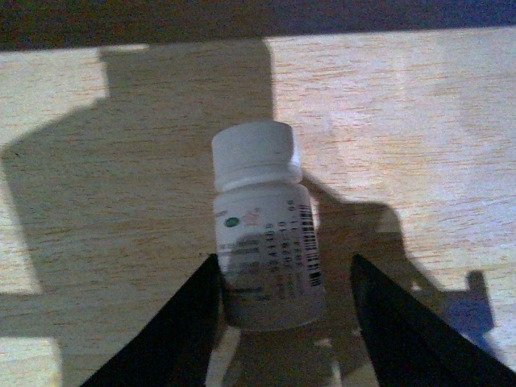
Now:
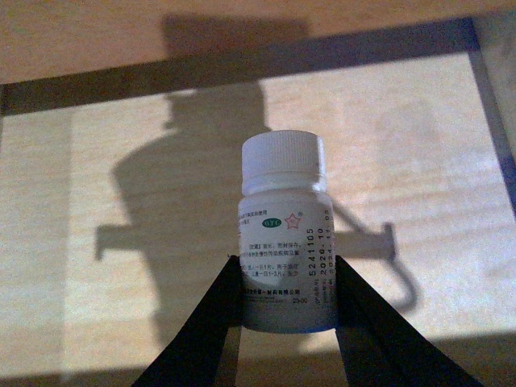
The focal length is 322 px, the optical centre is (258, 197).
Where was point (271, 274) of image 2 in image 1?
moved
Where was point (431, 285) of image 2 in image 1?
out of view
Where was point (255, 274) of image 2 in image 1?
moved
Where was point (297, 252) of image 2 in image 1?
moved
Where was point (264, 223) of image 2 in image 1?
moved
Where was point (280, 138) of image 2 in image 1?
moved
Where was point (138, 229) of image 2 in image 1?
[51, 296]
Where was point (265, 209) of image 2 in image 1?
moved
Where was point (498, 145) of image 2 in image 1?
out of view
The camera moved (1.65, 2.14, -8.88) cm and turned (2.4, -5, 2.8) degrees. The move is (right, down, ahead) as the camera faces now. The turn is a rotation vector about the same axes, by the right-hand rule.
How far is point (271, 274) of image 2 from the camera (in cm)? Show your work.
In image 1: it moved, so can't triangulate
Estimated depth ≈ 8.5 cm
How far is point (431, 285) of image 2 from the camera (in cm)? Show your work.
In image 1: out of view, so can't triangulate
Estimated depth ≈ 17.6 cm
